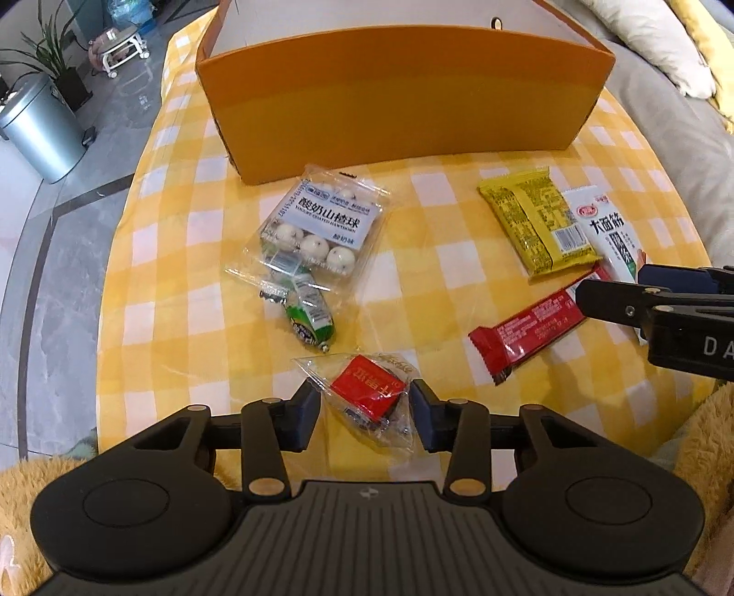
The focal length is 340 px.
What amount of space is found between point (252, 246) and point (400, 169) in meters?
0.122

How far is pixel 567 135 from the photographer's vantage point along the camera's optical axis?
238mm

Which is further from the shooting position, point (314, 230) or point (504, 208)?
point (504, 208)

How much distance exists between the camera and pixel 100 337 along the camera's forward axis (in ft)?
0.648

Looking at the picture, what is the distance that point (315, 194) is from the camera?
0.659ft

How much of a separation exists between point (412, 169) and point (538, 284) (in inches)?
4.88

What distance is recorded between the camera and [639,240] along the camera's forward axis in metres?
0.226

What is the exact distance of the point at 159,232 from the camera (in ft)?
0.724

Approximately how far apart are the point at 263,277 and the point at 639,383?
0.269 meters

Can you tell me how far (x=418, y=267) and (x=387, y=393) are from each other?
9.8 cm

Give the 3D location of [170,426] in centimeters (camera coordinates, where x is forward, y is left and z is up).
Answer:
(8.0, 5.5, -3.3)

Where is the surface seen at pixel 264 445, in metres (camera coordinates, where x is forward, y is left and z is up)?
(0.076, 0.026, -0.034)

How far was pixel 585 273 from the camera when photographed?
0.214 m

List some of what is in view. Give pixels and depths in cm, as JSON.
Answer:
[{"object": "yellow-and-white checked tablecloth", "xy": [413, 284], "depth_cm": 21.0}, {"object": "tall orange cardboard box", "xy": [404, 106], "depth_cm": 19.6}]

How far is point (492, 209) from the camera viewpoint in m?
0.231

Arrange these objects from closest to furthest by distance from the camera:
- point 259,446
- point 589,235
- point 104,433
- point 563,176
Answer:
1. point 259,446
2. point 104,433
3. point 589,235
4. point 563,176

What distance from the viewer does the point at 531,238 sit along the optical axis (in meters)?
0.212

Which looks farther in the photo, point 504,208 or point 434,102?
point 504,208
